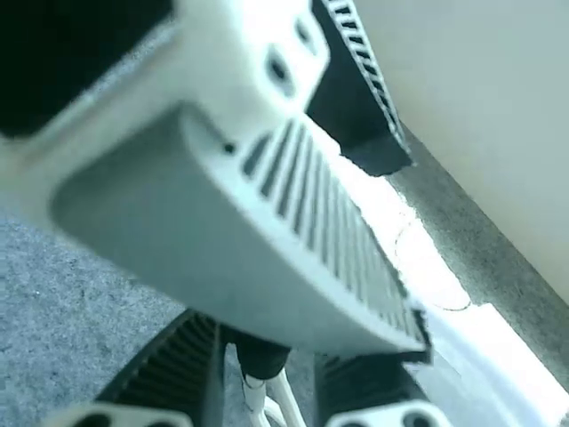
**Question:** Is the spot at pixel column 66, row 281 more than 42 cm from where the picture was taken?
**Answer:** No

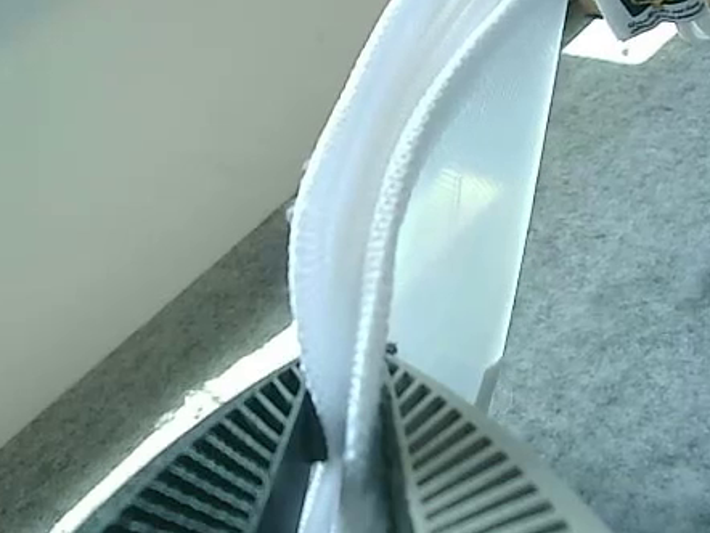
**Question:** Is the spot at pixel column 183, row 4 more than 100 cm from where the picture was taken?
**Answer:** No

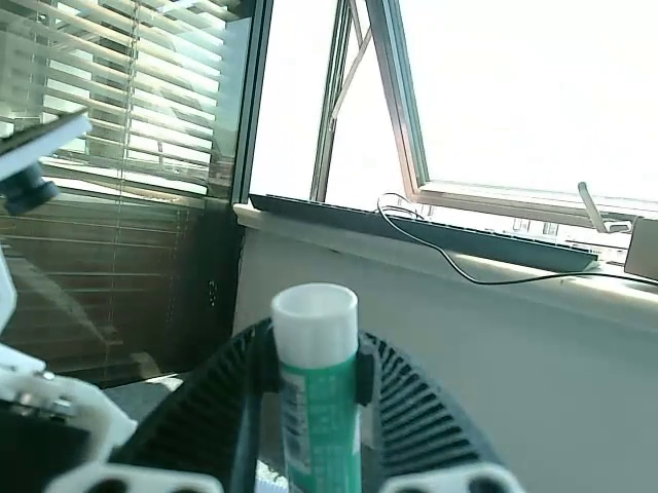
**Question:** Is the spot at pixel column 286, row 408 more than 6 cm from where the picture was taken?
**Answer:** Yes

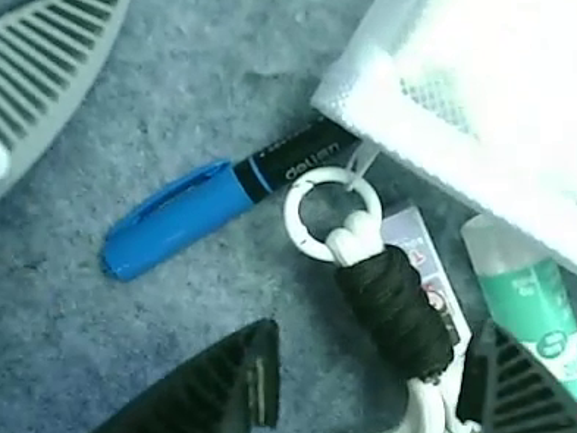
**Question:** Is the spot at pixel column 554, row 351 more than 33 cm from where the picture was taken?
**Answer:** No

